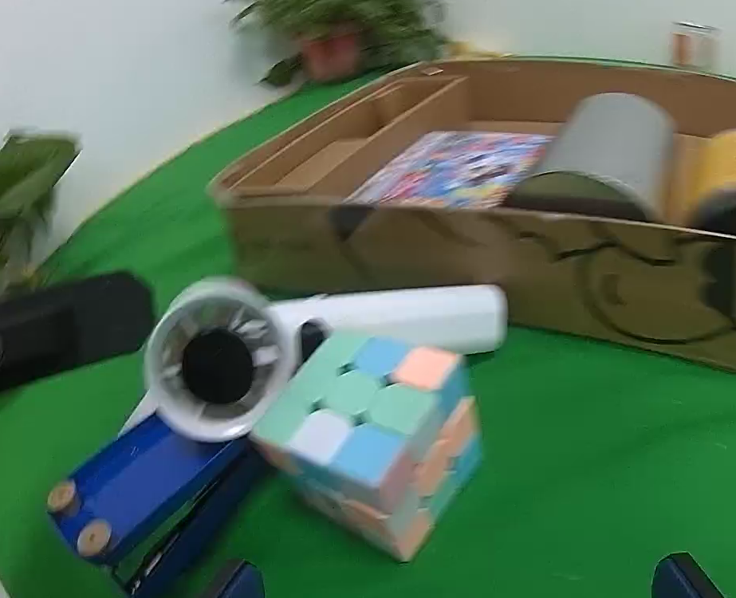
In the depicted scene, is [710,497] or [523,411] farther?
[523,411]

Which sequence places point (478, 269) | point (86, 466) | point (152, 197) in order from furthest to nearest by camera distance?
point (152, 197) > point (478, 269) > point (86, 466)

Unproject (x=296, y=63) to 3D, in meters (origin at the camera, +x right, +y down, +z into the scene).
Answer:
(-0.200, -0.601, 1.133)

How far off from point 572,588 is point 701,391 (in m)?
0.120

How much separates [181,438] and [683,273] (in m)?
0.238

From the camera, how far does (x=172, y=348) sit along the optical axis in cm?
19.7

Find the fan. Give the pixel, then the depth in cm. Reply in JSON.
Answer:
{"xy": [232, 359], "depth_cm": 20.6}

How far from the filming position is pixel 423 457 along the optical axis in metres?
0.167

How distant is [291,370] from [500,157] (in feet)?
0.801

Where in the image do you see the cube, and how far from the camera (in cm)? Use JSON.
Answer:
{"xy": [384, 441], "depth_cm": 16.0}

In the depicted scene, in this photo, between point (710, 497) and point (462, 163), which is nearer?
point (710, 497)

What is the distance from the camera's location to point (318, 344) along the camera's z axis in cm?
21.8

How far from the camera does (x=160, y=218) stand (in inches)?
23.90

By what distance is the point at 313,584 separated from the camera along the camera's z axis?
0.587 feet

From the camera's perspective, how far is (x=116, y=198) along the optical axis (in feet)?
2.697

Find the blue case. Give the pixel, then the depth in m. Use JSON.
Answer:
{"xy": [153, 488], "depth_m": 0.190}

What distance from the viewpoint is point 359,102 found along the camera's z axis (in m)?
0.479

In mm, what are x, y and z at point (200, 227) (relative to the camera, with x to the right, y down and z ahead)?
(-185, -85, 521)

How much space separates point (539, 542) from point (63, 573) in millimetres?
267

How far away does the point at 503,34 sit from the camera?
97.5cm

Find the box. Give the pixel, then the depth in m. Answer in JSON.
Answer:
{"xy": [615, 296], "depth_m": 0.212}
